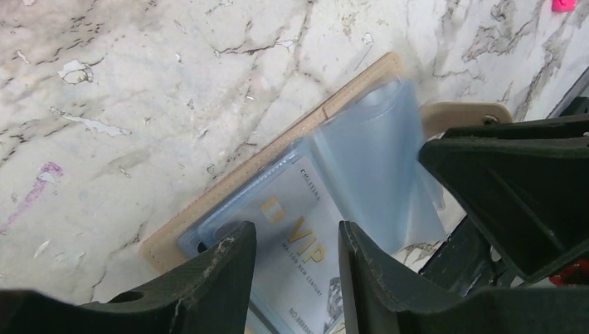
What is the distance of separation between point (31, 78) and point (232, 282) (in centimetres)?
8.7

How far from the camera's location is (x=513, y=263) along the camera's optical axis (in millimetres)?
157

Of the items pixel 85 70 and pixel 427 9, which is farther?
pixel 427 9

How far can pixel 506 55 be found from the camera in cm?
26.1

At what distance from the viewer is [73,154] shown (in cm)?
12.4

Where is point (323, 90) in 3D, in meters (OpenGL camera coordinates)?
(0.015, 0.036, -0.175)

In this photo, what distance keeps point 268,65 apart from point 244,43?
14mm

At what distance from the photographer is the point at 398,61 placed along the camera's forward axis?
0.199m

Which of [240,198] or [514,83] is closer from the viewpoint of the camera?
[240,198]

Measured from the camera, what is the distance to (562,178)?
0.141 meters

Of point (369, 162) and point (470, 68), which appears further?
point (470, 68)

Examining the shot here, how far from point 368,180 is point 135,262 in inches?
4.68

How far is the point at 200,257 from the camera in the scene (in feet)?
0.335

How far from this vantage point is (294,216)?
16.6 cm

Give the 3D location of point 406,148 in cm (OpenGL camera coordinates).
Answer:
(6.6, 1.1, -20.7)

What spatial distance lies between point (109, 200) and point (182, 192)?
2.6cm

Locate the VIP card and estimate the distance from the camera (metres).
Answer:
(299, 300), 0.173 metres

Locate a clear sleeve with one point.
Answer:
(375,163)

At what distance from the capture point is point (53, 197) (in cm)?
12.3
